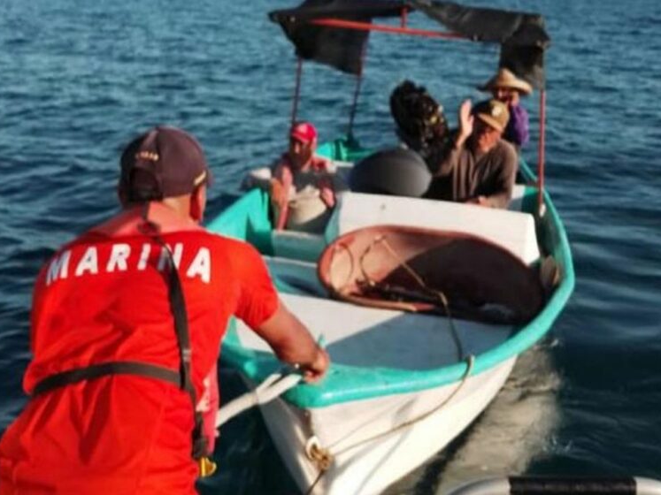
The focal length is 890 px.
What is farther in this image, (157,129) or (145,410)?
(157,129)

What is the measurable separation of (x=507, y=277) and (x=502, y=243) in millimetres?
395

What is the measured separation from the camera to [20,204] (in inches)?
482

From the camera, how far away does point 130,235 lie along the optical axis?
3.44 metres

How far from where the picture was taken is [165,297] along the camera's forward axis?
3274mm

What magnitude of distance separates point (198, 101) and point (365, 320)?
1350 centimetres

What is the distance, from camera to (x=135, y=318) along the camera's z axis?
3.21 meters

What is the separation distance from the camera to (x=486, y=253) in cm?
673

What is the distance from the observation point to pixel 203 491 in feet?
20.2

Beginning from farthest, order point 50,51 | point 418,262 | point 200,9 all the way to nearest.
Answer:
1. point 200,9
2. point 50,51
3. point 418,262

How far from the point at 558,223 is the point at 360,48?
3.89 m

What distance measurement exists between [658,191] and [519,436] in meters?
7.56

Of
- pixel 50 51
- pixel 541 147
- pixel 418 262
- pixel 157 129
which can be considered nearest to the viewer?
pixel 157 129

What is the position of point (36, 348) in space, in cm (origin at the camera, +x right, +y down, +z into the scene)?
(-108, 37, 329)

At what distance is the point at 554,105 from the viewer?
19.2 metres

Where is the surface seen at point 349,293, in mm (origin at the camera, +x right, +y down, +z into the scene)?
(142, 354, 6800)

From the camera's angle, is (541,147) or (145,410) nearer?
(145,410)

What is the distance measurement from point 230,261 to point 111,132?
1353 cm

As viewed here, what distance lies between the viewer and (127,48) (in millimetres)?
24714

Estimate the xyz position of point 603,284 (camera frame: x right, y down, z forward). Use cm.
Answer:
(299, 40, 974)

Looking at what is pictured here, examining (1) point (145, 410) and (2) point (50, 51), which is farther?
(2) point (50, 51)

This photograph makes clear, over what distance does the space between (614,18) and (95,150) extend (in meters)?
22.9

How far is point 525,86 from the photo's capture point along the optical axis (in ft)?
29.8
